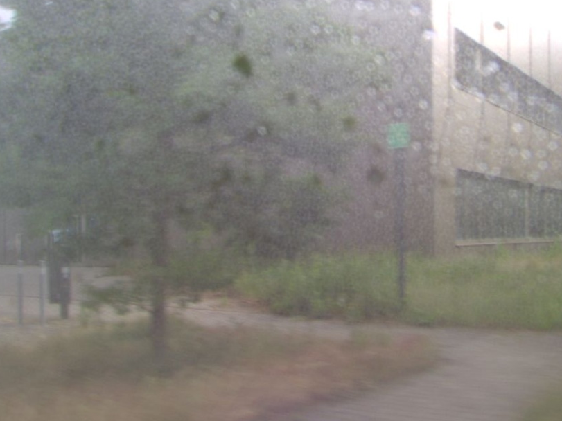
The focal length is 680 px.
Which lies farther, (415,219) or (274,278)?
(415,219)

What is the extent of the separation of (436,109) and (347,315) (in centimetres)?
928

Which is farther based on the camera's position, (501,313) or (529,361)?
(501,313)

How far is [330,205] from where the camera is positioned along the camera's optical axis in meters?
8.63

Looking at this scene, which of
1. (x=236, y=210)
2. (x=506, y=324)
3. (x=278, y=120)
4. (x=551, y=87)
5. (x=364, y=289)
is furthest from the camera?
(x=551, y=87)

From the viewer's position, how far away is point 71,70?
6151 millimetres

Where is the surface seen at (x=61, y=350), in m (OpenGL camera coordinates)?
(-2.79, -1.72, -8.80)

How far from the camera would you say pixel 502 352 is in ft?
26.6

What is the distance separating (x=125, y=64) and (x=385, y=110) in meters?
14.5

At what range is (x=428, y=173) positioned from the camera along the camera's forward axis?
18773mm

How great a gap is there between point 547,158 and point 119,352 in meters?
24.1

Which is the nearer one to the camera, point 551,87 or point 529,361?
point 529,361

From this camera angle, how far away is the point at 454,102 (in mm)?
19905

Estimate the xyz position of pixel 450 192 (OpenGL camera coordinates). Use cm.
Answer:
(491, 48, -1943)

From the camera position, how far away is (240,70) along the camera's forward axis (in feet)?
17.9

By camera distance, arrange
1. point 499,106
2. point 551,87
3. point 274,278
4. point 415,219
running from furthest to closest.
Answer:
1. point 551,87
2. point 499,106
3. point 415,219
4. point 274,278

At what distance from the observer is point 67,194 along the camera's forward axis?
6.28 meters

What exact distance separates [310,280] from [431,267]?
3.87m

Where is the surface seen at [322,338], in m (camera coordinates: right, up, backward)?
(0.54, -1.58, -8.64)

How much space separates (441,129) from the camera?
62.4ft

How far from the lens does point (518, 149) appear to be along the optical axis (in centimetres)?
2472

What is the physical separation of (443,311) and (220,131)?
6.09 m

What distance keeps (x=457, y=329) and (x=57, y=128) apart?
6.29m
